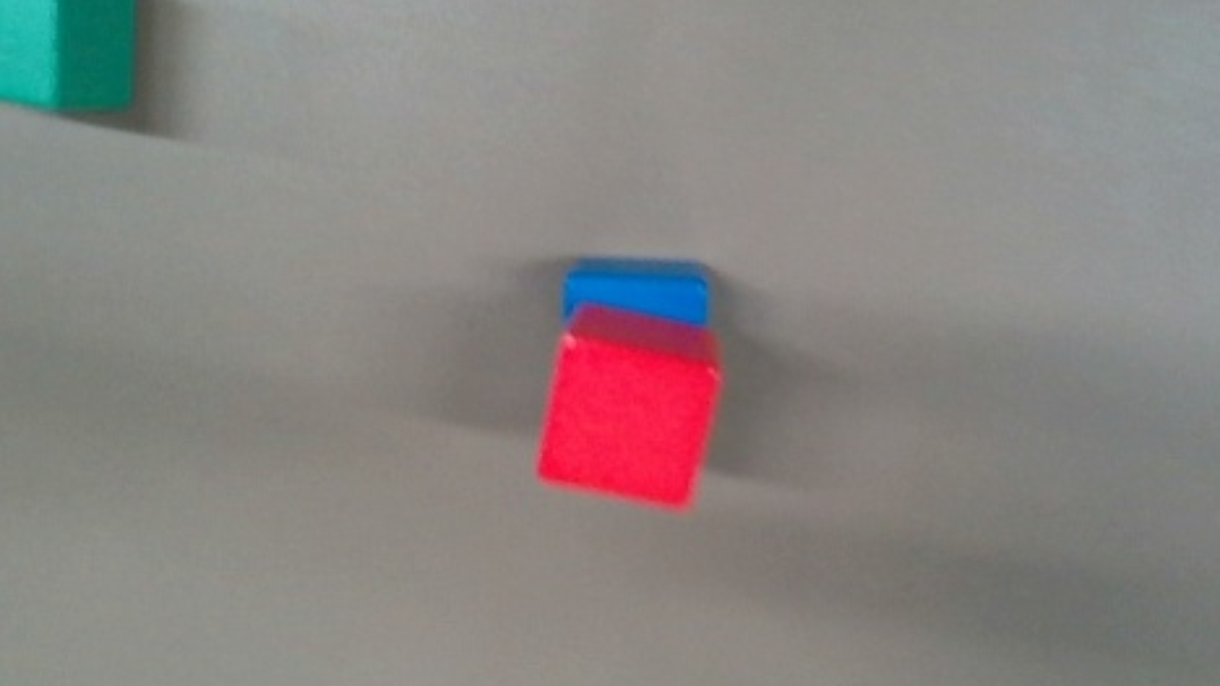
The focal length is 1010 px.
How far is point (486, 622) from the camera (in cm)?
43.8
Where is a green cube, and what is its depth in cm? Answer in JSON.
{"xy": [24, 29], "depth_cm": 33.0}
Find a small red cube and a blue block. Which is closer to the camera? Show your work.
Small red cube: at (637, 376), depth ≈ 29.9 cm
Blue block: at (666, 290), depth ≈ 34.8 cm
Compare the depths: 29.9 < 34.8
Closer to the camera: small red cube
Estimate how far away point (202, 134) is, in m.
0.387
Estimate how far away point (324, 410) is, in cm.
41.5
